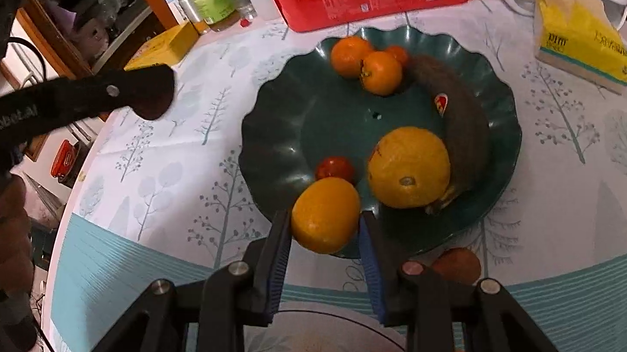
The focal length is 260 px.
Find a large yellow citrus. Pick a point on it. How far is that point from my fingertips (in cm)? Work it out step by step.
Where the fingertips would meet: pixel (326, 221), depth ≈ 12.9 cm
Large yellow citrus: pixel (408, 167), depth ≈ 14.7 cm
Forward = object depth - fingertip depth = 14.7 - 12.9 = 1.8 cm
Right of the fingertips ≈ 4.8 cm
Down from the fingertips ≈ -2.6 cm
Straight-line distance = √(forward² + right² + down²) = √(1.8² + 4.8² + (-2.6)²) = 5.7 cm
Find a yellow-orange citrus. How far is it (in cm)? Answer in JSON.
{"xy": [325, 215], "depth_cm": 10.3}
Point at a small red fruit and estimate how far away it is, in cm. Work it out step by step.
Position in the image: (335, 168)
Edge pixels: (316, 167), (354, 171)
Apparent span = √((354 - 316)² + (171 - 167)²) = 38 px
Actual span ≈ 2.7 cm
Distance = focal length · actual span / apparent span = 260 · 2.7 / 38 = 18.5 cm
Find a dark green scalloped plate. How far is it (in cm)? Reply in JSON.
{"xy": [280, 128], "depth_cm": 24.6}
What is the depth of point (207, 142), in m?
0.28
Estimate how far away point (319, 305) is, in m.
0.16
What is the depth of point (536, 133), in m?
0.18
